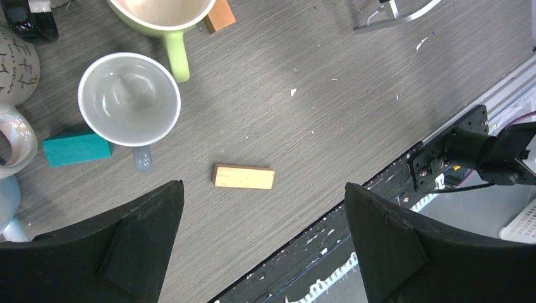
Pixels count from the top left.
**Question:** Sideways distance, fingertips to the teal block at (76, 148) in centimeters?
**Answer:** 17.1 cm to the left

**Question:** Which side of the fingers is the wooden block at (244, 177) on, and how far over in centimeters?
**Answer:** 2.5 cm to the left

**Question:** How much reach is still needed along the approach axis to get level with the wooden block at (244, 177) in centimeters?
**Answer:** approximately 11.0 cm

